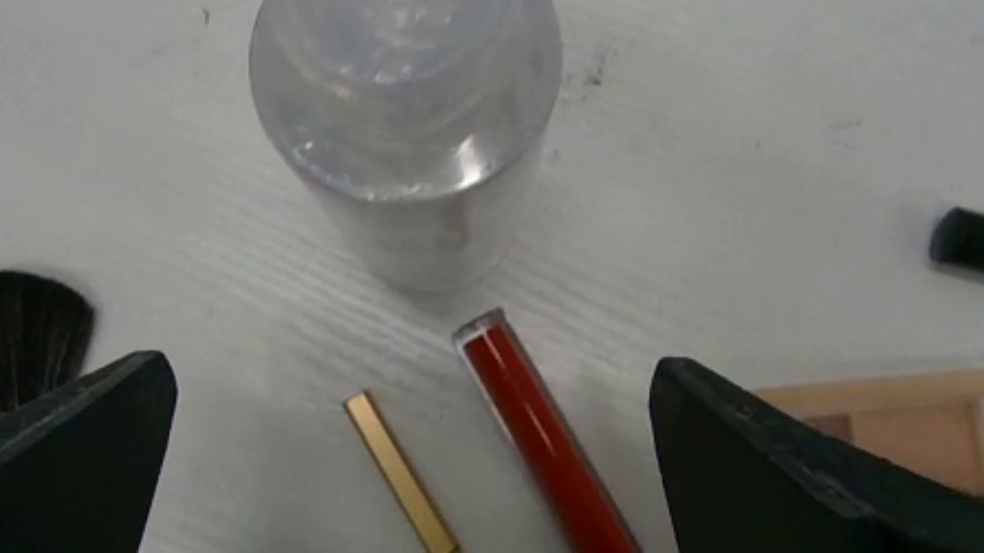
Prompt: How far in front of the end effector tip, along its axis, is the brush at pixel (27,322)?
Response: It's 3.0 cm.

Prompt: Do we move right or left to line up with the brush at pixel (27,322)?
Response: Left.

